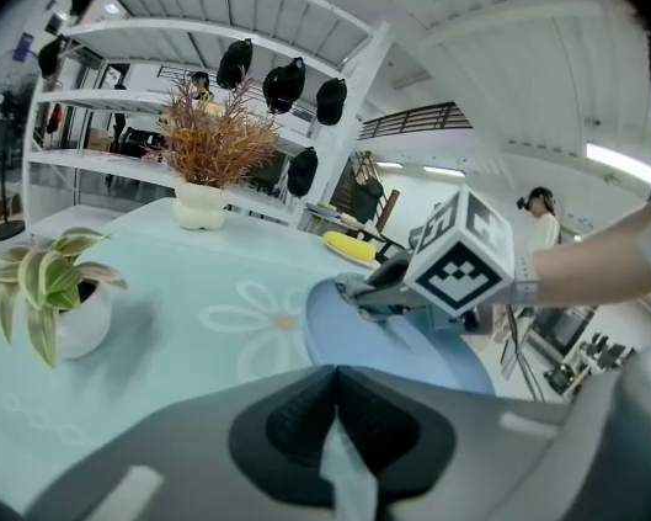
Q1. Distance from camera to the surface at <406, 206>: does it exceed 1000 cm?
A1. No

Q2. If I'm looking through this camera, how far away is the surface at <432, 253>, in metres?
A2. 0.127

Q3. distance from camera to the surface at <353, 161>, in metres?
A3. 5.333

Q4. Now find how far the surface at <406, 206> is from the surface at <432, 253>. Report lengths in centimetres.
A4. 509.8

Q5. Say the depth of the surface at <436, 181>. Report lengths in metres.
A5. 3.989

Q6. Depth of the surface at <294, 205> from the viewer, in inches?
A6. 41.9

